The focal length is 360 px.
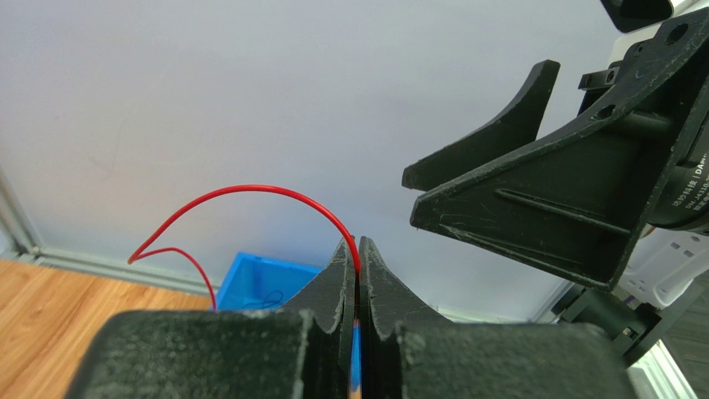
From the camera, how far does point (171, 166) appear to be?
0.561m

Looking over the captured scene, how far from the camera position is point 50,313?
1.892 feet

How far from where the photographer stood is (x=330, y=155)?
526 millimetres

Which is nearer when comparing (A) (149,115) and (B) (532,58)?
(B) (532,58)

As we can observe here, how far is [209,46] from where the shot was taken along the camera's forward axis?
44.3 cm

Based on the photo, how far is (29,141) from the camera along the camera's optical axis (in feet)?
1.817

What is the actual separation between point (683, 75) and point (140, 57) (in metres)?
0.536

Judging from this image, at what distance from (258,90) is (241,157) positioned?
115mm

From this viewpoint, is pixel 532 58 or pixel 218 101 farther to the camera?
pixel 218 101

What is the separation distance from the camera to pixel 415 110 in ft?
1.558

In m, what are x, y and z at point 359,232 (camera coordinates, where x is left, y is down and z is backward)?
(0.000, 0.051, -0.617)

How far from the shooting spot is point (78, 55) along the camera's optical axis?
0.463 metres

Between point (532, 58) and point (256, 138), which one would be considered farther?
point (256, 138)

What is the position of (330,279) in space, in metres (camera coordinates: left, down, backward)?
(0.008, 0.021, -0.097)

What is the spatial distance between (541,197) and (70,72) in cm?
59.6

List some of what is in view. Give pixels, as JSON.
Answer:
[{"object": "red cable", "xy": [249, 189]}]

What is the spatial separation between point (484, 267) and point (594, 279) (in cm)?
53.7

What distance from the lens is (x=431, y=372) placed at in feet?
0.098
